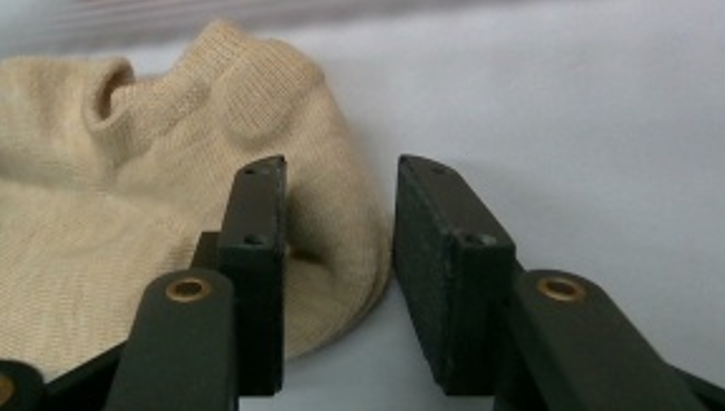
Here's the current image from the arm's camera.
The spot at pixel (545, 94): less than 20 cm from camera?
Yes
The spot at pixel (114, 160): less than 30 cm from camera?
Yes
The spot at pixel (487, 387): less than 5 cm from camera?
No
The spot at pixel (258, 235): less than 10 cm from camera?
Yes
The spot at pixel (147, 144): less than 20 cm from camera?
Yes
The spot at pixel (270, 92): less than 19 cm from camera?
Yes
